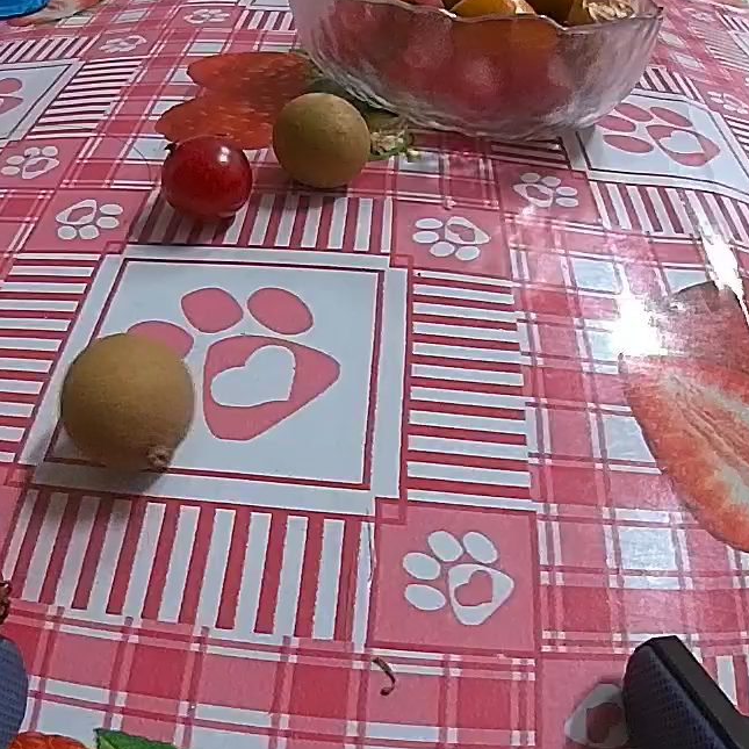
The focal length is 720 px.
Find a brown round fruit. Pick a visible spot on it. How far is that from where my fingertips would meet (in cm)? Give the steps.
Where the fingertips would meet: at (319, 620), depth ≈ 13.1 cm
Brown round fruit: at (324, 145), depth ≈ 17.5 cm
Ahead = object depth - fingertip depth = 17.5 - 13.1 = 4.4 cm
Right of the fingertips ≈ 0.1 cm
Down from the fingertips ≈ -10.9 cm
Distance = sqrt(ahead^2 + right^2 + down^2) = sqrt(4.4^2 + 0.1^2 + (-10.9)^2) = 11.8 cm
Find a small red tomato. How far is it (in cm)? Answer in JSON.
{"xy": [208, 172], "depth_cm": 16.7}
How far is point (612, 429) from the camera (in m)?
0.141
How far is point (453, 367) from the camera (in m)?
0.151
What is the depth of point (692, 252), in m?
0.176
